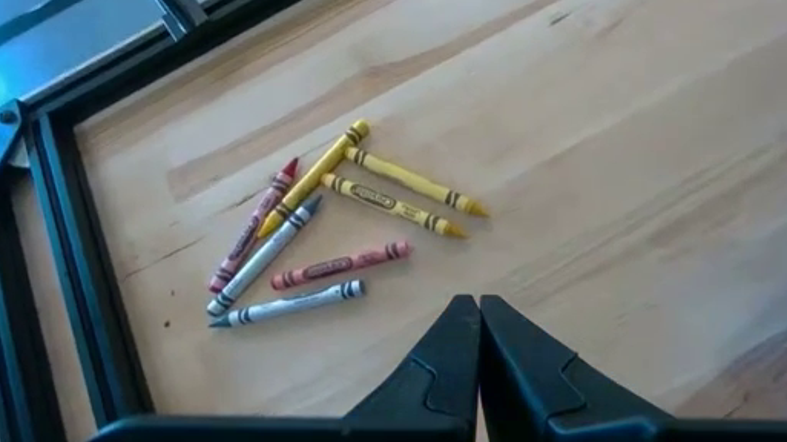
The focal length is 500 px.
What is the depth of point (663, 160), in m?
0.271
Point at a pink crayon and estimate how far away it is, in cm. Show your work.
Position in the image: (396, 250)
Edge pixels: (271, 283), (411, 246)
Span in pixels = sqrt((411 - 271)**2 + (283 - 246)**2) = 145 px
Physical span ~ 8.3 cm
Depth = focal length * physical span / span in pixels = 500 * 8.3 / 145 = 28.6 cm
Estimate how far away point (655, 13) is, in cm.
29.4
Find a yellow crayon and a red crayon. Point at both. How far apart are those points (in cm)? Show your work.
Yellow crayon: pixel (418, 183), depth ~ 28.4 cm
Red crayon: pixel (284, 177), depth ~ 29.8 cm
Gap across the image ~ 8.1 cm
Depth gap = 29.8 - 28.4 = 1.4 cm
Distance = sqrt(gap across the image**2 + depth gap**2) = sqrt(8.1**2 + 1.4**2) = 8.2 cm
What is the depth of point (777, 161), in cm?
26.1
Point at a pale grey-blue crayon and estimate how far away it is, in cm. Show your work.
Position in the image: (298, 220)
Edge pixels: (210, 315), (318, 195)
Span in pixels = sqrt((318 - 210)**2 + (315 - 195)**2) = 161 px
Physical span ~ 9.2 cm
Depth = focal length * physical span / span in pixels = 500 * 9.2 / 161 = 28.6 cm
